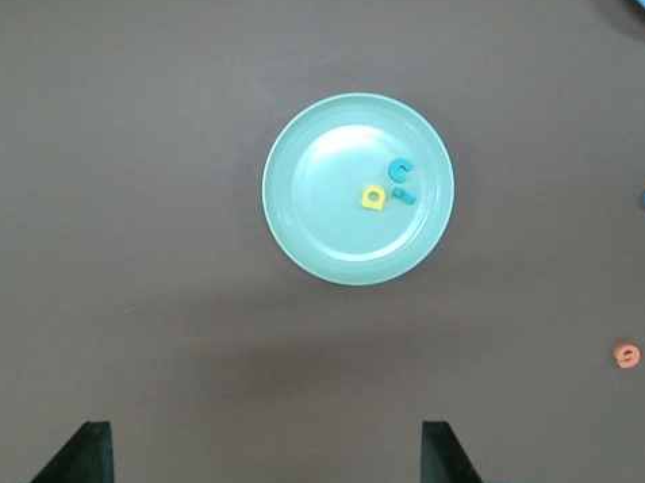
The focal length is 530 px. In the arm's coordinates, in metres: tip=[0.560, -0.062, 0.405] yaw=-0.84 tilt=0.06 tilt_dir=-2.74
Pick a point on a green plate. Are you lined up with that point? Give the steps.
Green plate: pixel (319, 153)
Where the gripper would land: (299, 239)
Error right in the image ≈ 0.023 m
Error up in the image ≈ 0.090 m
Image right, in the arm's axes = (cos(yaw), sin(yaw)) = (cos(-0.84), sin(-0.84)) = (0.667, -0.745)
Image up, in the arm's axes = (-sin(yaw), cos(yaw)) = (0.745, 0.667)
Move = error right × image right + error up × image up = 0.023 × (0.667, -0.745) + 0.090 × (0.745, 0.667) = (0.082, 0.043) m
Goal = tip + move = (0.560, -0.062) + (0.082, 0.043) = (0.642, -0.019) m
Length of the move = √(0.082² + 0.043²) = 0.093 m
Lined up (within 0.02 m)? 0.093 ≥ 0.02, so no
